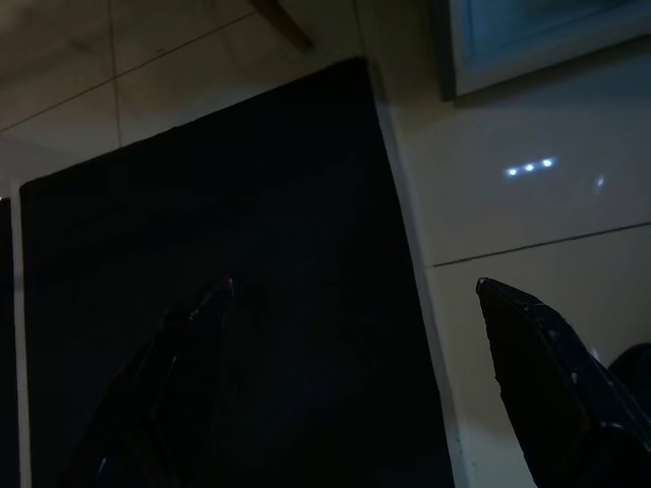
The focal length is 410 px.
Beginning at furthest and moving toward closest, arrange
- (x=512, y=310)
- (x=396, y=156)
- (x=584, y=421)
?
(x=396, y=156) → (x=512, y=310) → (x=584, y=421)

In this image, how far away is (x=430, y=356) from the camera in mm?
605

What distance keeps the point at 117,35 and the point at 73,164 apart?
312mm

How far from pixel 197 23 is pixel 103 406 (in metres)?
0.956

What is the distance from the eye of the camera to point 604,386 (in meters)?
0.068

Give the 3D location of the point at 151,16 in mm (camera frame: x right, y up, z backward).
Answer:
(-392, 510, -904)

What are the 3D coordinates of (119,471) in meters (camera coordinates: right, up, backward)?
(-0.032, -0.036, -0.063)

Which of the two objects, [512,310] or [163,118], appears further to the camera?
[163,118]

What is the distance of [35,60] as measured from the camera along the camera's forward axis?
3.378ft

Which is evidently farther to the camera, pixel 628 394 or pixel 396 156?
pixel 396 156

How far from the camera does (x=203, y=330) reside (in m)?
0.089

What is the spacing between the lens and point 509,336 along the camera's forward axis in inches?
3.66

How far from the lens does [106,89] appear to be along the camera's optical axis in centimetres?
90.7

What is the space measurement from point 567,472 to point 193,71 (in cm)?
91.5

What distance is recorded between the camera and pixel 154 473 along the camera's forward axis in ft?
0.229

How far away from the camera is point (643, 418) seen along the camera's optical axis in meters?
0.063

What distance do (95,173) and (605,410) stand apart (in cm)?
99.8

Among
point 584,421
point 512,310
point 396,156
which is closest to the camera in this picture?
point 584,421

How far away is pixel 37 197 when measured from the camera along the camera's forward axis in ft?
3.093

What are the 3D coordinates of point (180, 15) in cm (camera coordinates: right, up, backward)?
(-31.4, 49.4, -87.2)

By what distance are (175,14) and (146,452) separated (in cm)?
101.6

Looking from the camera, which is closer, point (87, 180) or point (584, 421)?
point (584, 421)

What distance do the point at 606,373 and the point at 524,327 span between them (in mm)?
17
